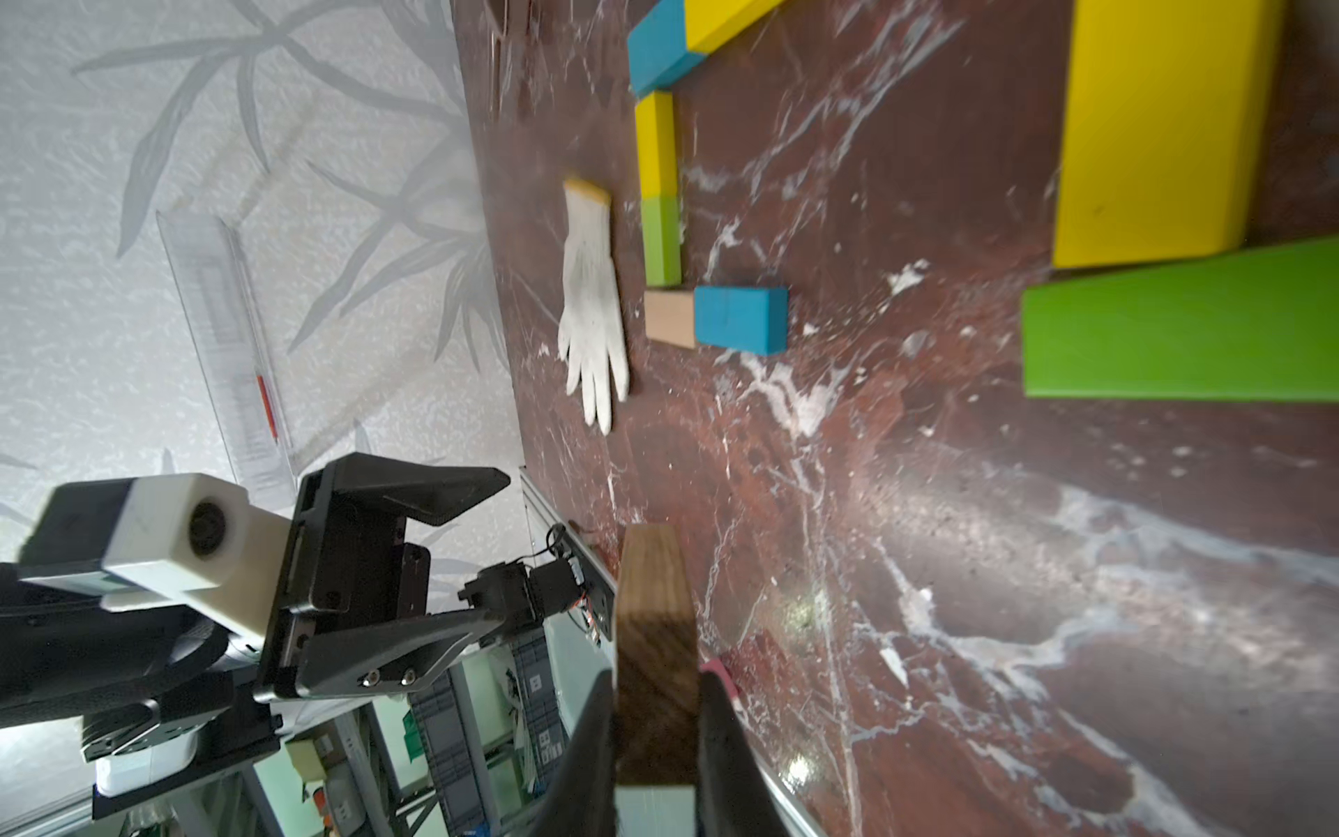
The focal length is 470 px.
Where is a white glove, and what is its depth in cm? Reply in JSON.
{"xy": [593, 350], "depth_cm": 44.1}
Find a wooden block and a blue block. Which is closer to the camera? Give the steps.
Wooden block: at (653, 608), depth ≈ 8.3 cm
Blue block: at (736, 315), depth ≈ 24.2 cm
Depths: 8.3 < 24.2
Closer: wooden block
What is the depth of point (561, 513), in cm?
69.8
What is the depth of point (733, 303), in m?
0.242
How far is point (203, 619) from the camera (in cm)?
22.9
